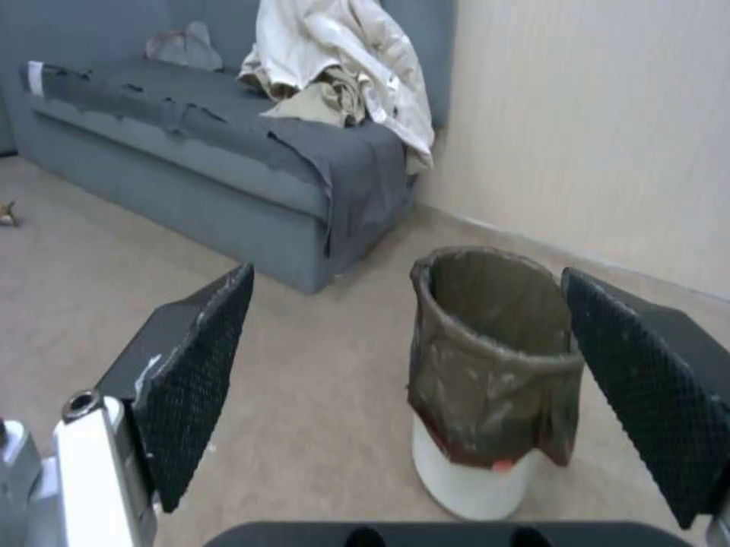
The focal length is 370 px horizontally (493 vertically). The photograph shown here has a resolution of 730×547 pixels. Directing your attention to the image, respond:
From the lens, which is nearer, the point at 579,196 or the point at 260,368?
the point at 260,368

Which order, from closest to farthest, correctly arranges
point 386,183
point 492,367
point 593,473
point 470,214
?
point 492,367, point 593,473, point 386,183, point 470,214

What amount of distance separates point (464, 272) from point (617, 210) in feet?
3.037

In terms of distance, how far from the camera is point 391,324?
0.886 m

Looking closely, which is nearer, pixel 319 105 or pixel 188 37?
pixel 319 105

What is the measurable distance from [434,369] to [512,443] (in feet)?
0.384

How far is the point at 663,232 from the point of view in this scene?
3.900 ft

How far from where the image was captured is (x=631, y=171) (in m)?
1.179

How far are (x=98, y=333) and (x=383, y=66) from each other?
898 mm

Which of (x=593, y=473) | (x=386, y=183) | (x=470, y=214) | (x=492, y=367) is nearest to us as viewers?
(x=492, y=367)

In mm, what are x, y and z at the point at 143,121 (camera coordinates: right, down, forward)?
(-598, -322, 1006)

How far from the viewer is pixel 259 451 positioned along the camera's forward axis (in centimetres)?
57.2

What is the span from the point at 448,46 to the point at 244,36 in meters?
0.799

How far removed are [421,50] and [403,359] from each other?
0.804 meters

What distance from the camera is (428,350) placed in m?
0.509

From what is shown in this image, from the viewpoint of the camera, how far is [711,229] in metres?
1.136

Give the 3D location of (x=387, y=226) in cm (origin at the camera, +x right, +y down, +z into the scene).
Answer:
(8.1, -13.1, 125.5)

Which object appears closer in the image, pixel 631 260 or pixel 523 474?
pixel 523 474

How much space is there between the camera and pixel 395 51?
112.3 cm

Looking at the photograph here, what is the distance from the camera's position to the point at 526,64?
3.991 ft

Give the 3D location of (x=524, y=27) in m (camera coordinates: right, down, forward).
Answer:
(0.518, -0.608, 1.190)

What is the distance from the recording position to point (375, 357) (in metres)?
0.784

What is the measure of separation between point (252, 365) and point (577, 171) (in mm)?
1137
